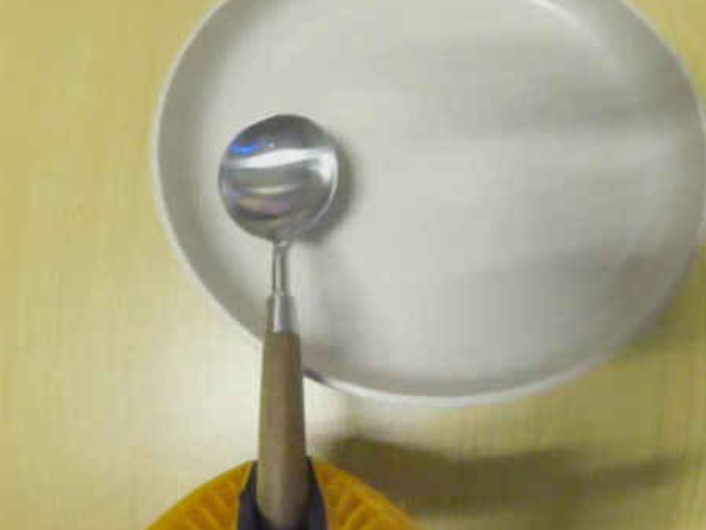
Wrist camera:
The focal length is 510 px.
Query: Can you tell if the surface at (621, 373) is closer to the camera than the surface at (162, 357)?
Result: Yes.
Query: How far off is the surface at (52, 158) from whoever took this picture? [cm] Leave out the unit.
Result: 22.8
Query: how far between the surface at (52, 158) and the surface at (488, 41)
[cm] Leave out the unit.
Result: 22.3
